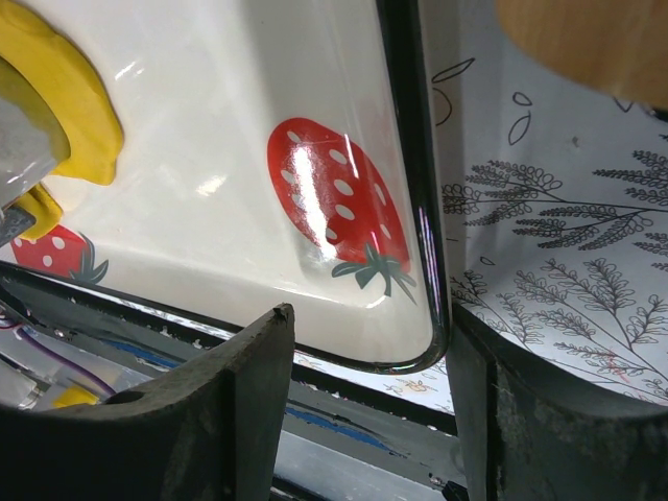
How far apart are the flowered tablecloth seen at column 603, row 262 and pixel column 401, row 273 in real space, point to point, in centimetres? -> 5.7
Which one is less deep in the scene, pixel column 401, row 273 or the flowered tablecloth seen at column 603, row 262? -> flowered tablecloth seen at column 603, row 262
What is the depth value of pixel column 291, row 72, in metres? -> 0.099
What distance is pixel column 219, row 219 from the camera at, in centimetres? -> 15.8
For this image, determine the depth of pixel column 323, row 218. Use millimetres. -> 134
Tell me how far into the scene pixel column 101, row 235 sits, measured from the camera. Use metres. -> 0.208
